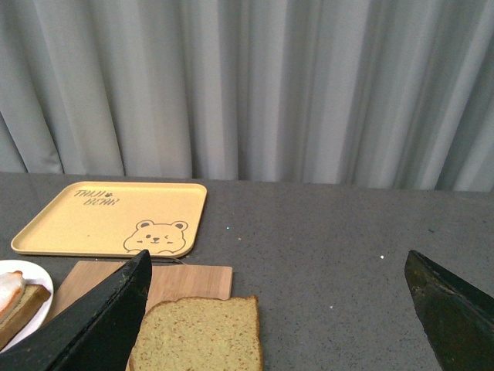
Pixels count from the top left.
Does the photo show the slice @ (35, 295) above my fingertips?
No.
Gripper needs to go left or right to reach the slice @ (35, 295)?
For alignment with the slice @ (35, 295), the direction of travel is left.
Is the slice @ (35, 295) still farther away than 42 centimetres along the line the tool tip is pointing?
No
